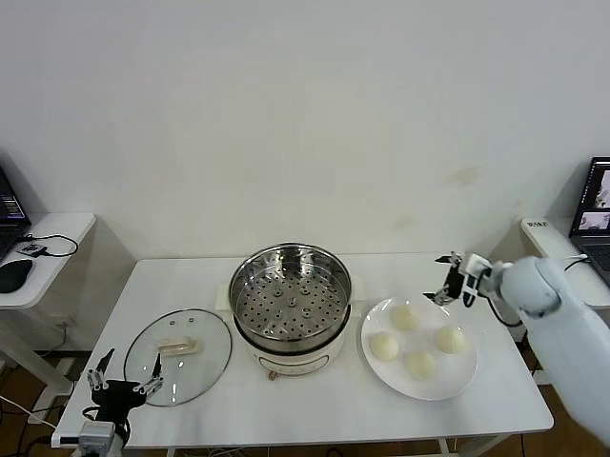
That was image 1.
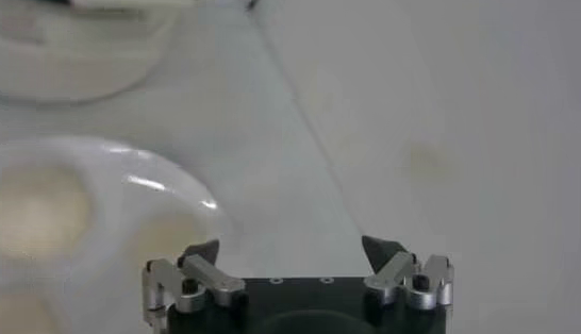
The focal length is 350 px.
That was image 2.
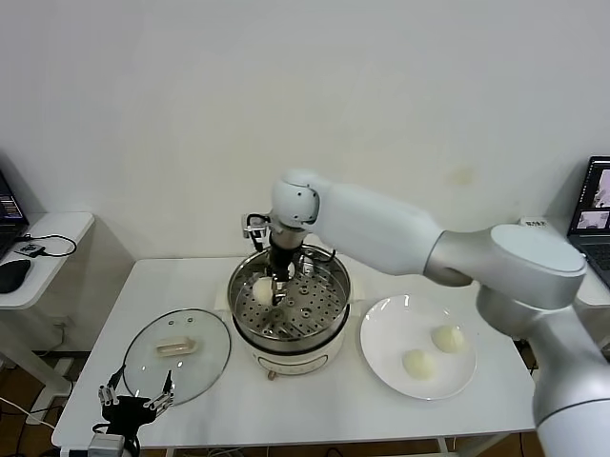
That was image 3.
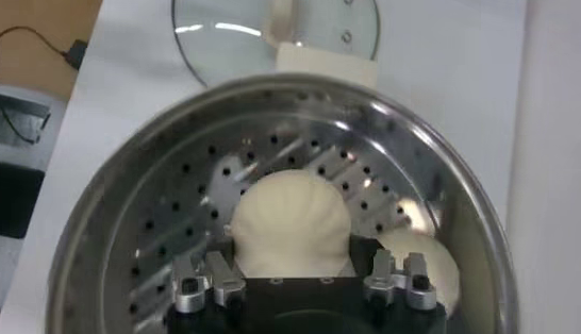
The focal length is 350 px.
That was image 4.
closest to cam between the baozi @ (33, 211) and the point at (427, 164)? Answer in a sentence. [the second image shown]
In the comparison between the baozi @ (33, 211) and the point at (427, 164), the closer to the camera is the baozi @ (33, 211).
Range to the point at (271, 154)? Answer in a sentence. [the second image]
The point at (271, 154) has a depth from the camera of 48.5 cm.
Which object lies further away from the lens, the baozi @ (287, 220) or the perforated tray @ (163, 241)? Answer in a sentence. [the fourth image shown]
As for the baozi @ (287, 220) and the perforated tray @ (163, 241), the farther away is the perforated tray.
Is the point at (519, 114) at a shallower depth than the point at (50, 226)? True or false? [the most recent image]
false
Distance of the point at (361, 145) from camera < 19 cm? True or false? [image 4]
false
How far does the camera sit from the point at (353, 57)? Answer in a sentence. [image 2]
The camera is separated from the point at (353, 57) by 46.1 cm.
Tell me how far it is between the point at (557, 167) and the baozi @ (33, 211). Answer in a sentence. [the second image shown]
The Euclidean distance from the point at (557, 167) to the baozi @ (33, 211) measures 47.9 cm.
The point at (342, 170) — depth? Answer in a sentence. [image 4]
Seen from the camera, the point at (342, 170) lies at a depth of 30.9 cm.
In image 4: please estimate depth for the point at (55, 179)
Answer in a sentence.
Looking through the camera, the point at (55, 179) is about 40.8 cm away.
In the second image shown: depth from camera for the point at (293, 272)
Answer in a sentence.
Judging by eye, the point at (293, 272) is 43.2 cm from the camera.
